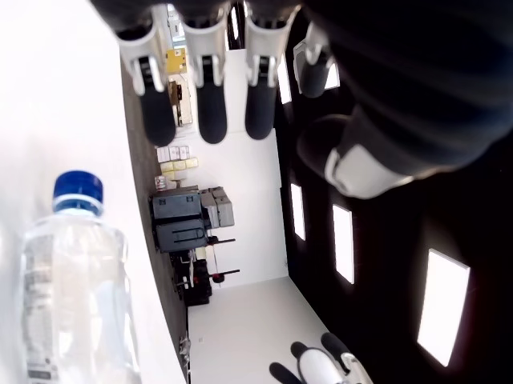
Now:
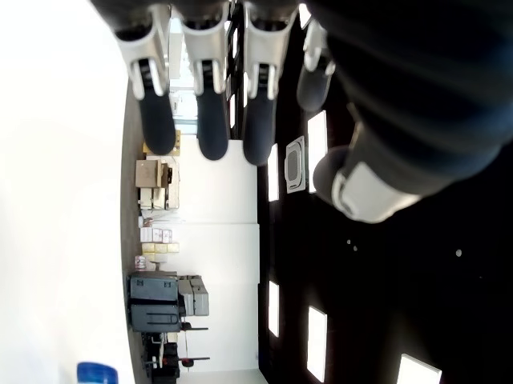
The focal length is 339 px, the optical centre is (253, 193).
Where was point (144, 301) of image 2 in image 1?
[168, 219]
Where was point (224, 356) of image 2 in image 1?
[253, 266]
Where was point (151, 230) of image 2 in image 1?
[168, 149]
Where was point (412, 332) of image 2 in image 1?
[437, 226]
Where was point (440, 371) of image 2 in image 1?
[468, 267]
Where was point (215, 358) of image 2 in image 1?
[245, 270]
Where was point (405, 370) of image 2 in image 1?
[433, 265]
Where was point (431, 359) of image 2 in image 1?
[461, 256]
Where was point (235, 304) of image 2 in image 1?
[259, 211]
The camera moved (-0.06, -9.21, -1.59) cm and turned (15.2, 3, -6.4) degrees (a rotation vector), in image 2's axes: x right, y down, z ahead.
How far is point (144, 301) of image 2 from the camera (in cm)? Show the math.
In image 1: (168, 219)
Lens distortion: too large to triangulate
Estimated depth ≈ 413.3 cm
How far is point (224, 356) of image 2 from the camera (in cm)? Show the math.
In image 1: (253, 266)
Lens distortion: too large to triangulate
Estimated depth ≈ 542.0 cm
